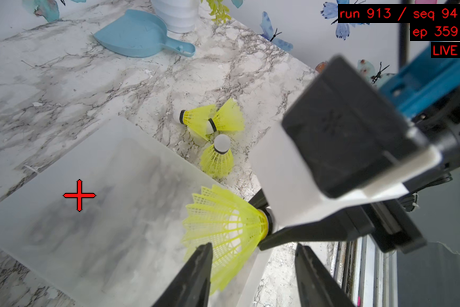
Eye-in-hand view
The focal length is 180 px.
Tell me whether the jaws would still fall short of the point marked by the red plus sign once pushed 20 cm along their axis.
no

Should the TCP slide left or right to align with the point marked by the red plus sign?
left

